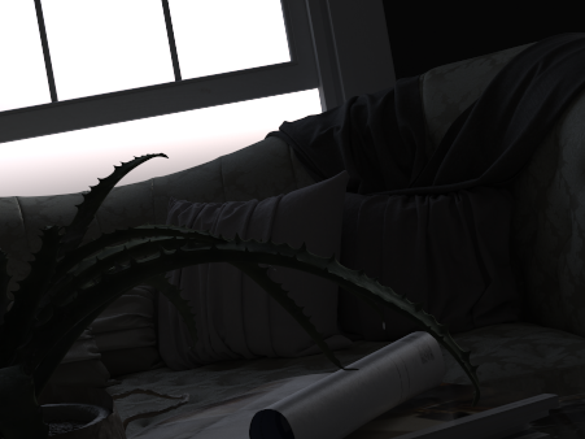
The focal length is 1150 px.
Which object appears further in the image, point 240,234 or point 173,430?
point 240,234

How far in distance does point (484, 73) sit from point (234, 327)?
961mm

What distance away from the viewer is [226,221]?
299 cm

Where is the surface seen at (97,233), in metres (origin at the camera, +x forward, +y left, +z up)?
(3.24, 0.55, -0.04)

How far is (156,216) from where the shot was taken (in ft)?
10.7

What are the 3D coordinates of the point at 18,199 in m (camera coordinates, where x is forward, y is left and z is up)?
(3.34, 0.81, 0.06)

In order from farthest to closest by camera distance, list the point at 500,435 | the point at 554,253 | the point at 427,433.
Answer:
the point at 554,253 > the point at 500,435 > the point at 427,433

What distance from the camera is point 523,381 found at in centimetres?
238

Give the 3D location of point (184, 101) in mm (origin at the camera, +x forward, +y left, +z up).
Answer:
(3875, 364, 397)

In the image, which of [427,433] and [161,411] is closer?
[161,411]

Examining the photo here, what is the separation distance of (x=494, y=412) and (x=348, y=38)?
293cm

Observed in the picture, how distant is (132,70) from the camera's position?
3879 millimetres

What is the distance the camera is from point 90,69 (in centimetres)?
386

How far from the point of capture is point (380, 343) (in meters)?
2.85

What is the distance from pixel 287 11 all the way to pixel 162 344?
1.40 meters

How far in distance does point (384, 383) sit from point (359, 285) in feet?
1.28

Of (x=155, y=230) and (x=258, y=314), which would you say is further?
(x=258, y=314)

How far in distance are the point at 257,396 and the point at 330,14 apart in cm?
284

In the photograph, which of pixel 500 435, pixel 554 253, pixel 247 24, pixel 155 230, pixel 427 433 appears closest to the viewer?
pixel 155 230

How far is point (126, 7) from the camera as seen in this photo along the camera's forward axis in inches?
152

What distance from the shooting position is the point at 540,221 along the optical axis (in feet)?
9.46

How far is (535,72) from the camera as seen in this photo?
2969mm

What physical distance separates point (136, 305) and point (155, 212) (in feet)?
1.09
